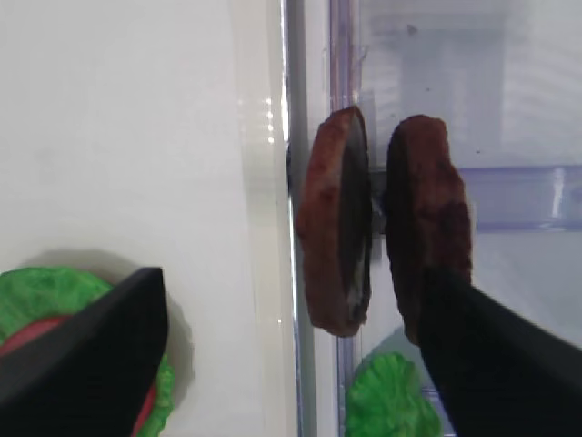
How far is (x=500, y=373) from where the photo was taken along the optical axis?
79mm

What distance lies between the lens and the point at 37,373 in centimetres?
6.9

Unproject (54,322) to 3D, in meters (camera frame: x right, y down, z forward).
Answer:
(-0.121, 0.060, 0.226)

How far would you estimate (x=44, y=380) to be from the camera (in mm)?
67

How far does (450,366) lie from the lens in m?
0.100

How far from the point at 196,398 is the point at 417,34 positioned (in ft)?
0.773

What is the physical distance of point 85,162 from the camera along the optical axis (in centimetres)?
23.8

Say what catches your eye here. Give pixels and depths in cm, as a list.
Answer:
- patties (334,231): 13.8 cm

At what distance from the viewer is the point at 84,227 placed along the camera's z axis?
24.6 centimetres

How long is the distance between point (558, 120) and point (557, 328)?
11.3 centimetres

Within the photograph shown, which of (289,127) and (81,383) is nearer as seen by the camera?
(81,383)

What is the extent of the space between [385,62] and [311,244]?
0.392 ft

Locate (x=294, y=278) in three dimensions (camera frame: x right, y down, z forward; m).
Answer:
(0.000, 0.040, 0.242)

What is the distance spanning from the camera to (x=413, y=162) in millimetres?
152

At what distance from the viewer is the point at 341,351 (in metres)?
0.256

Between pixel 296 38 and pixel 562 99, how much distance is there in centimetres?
13.3

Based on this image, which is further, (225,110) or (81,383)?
(225,110)

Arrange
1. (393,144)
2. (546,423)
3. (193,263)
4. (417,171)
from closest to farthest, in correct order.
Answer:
(546,423) < (417,171) < (393,144) < (193,263)
